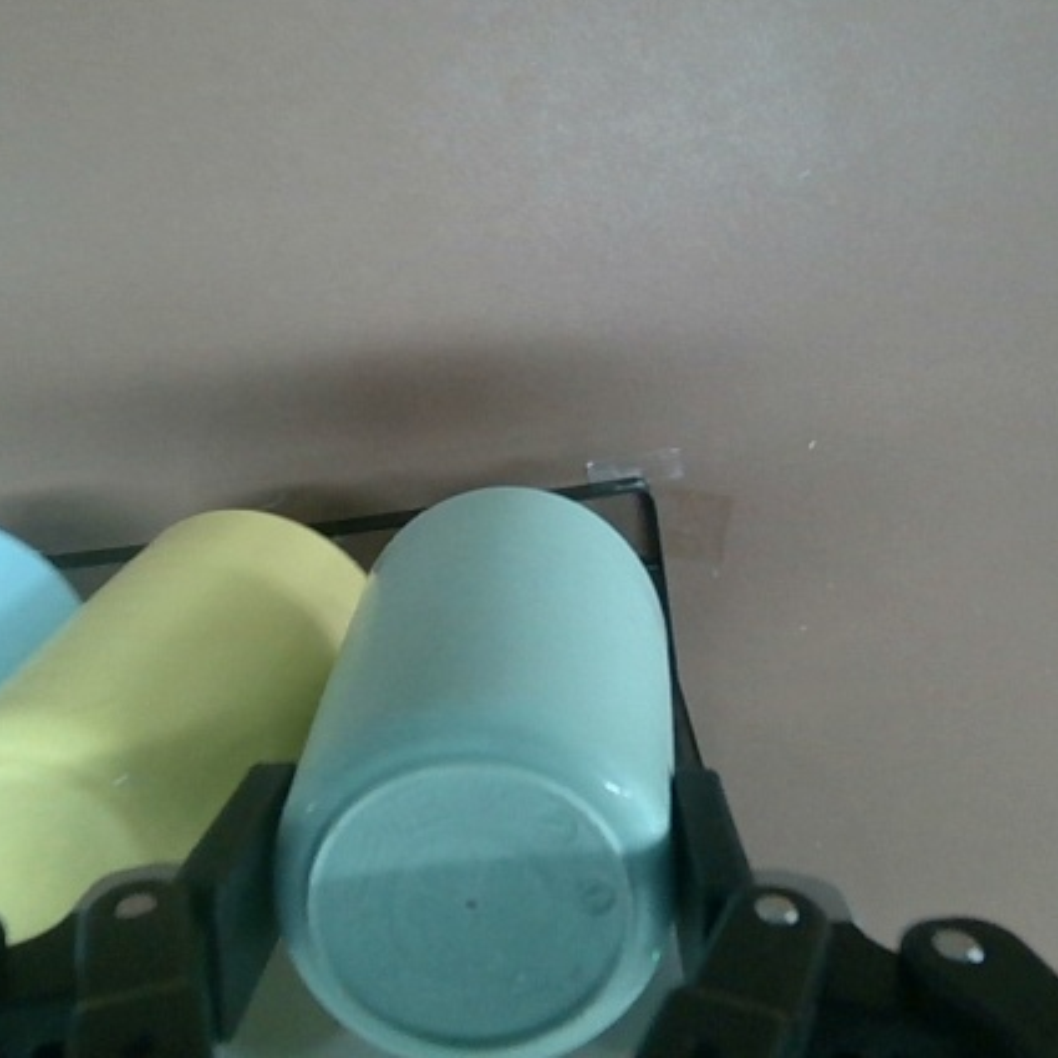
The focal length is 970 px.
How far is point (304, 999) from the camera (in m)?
0.228
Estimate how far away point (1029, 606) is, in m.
0.329
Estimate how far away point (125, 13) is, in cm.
28.0
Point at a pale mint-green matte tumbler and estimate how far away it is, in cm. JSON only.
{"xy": [474, 797], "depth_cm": 13.2}
